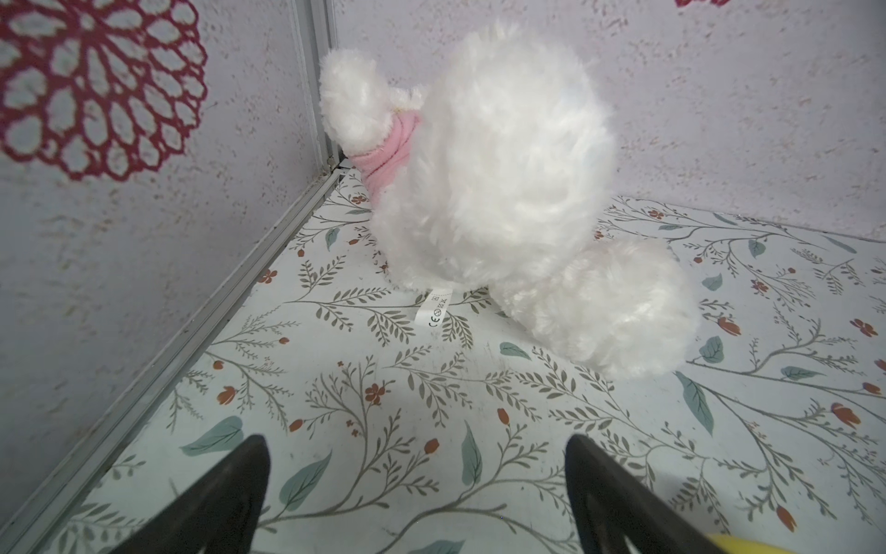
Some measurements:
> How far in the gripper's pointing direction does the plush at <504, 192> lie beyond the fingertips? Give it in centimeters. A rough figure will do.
4 cm
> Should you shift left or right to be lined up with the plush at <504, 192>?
Right
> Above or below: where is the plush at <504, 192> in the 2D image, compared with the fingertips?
Above
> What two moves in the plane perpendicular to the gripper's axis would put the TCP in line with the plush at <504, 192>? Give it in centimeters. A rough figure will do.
3 cm right and 6 cm up
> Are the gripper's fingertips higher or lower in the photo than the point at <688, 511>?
Higher
